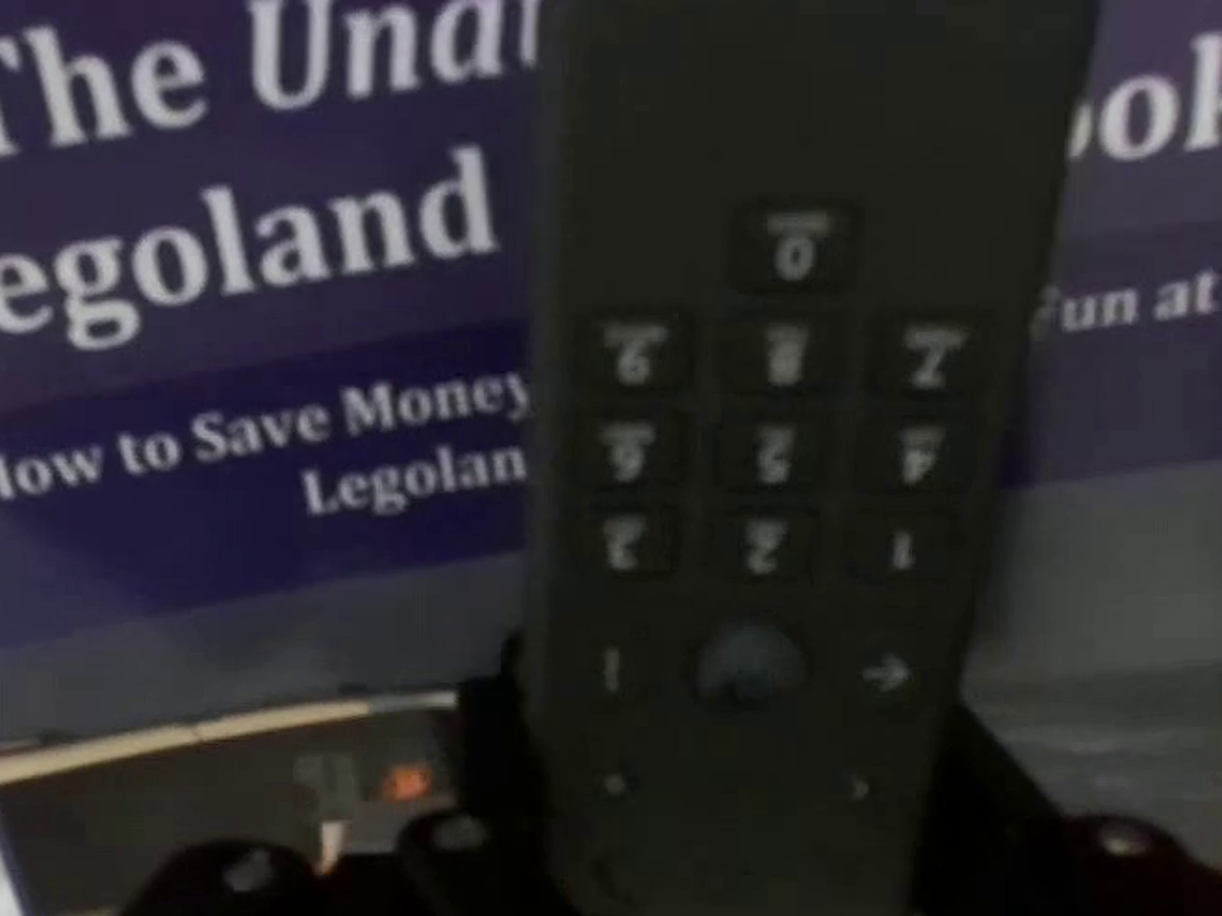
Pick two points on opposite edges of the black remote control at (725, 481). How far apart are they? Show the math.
Physical size ≈ 4.6 cm
Edge pixels: (532, 449), (1000, 528)
Apparent size = √((1000 − 532)² + (528 − 449)²) = 475 px
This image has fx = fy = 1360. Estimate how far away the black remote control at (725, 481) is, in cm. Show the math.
Distance = focal length × physical size / apparent size = 1360 × 4.6 / 475 = 13.2 cm
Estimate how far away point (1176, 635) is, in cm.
16.3
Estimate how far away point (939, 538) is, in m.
0.132
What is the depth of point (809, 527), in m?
0.132
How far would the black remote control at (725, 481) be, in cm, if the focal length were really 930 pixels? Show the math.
Distance = focal length × physical size / apparent size = 930 × 4.6 / 475 = 9.0 cm
